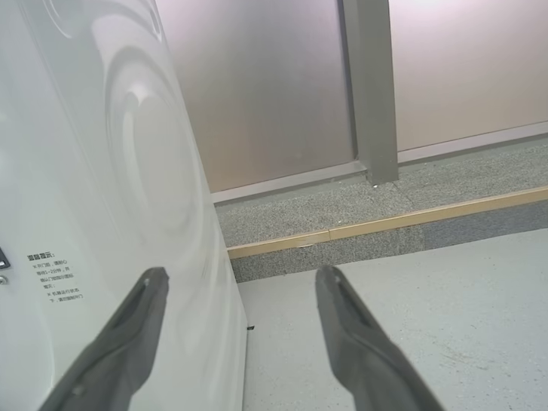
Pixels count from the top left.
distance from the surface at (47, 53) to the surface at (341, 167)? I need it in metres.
1.07 metres
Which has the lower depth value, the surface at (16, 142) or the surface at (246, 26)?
the surface at (16, 142)
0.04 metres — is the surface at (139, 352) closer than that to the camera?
nope
